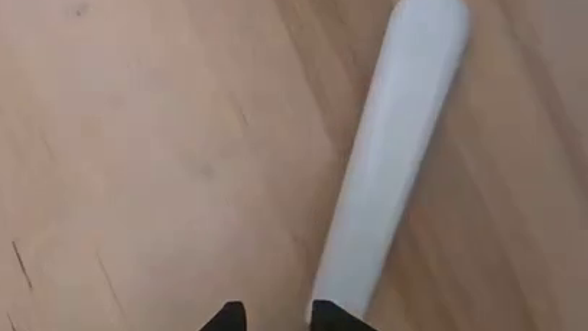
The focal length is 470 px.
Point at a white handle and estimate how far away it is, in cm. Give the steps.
Pixel: (426, 26)
Edges: (355, 137), (420, 158)
Size in pixels = sqrt((420 - 355)^2 + (158 - 137)^2) = 68 px
True size ≈ 1.6 cm
Distance = focal length * true size / size in pixels = 470 * 1.6 / 68 = 11.1 cm
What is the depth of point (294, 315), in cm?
12.2
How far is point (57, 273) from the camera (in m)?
0.131
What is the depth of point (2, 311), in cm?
13.4
